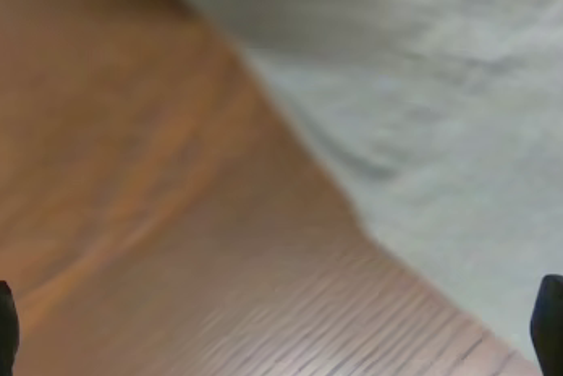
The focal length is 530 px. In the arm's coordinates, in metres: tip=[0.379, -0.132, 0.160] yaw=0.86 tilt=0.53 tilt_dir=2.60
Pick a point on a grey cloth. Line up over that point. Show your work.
Grey cloth: pixel (499, 5)
Where the gripper would land: (303, 233)
Error right in the picture ~ 0.083 m
Error up in the picture ~ 0.099 m
Picture right, in the arm's axes = (cos(yaw), sin(yaw)) = (cos(0.86), sin(0.86)) = (0.652, 0.758)
Picture up, in the arm's axes = (-sin(yaw), cos(yaw)) = (-0.758, 0.652)
Move = error right * picture right + error up * picture up = 0.083 * (0.652, 0.758) + 0.099 * (-0.758, 0.652) = (-0.021, 0.127) m
Target = tip + move = (0.379, -0.132) + (-0.021, 0.127) = (0.358, -0.005) m
Distance to move = sqrt((-0.021)**2 + 0.127**2) = 0.129 m
Lined up before moving (within 0.02 m)? 0.129 >= 0.02, so no
